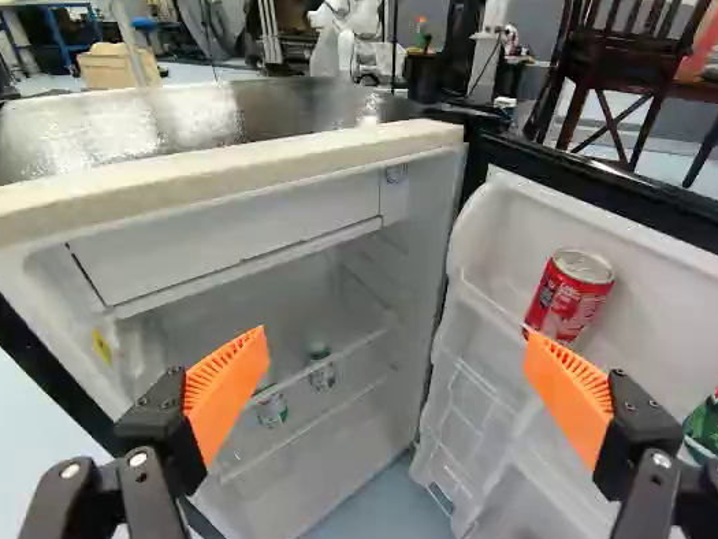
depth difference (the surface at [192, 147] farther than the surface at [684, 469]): 20.3 cm
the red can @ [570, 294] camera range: 26.7 cm
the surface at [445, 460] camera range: 59.9 cm
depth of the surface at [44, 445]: 92.4 cm
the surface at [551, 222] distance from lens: 31.6 cm
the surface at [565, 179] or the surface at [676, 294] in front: the surface at [676, 294]
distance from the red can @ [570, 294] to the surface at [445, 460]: 47.2 cm
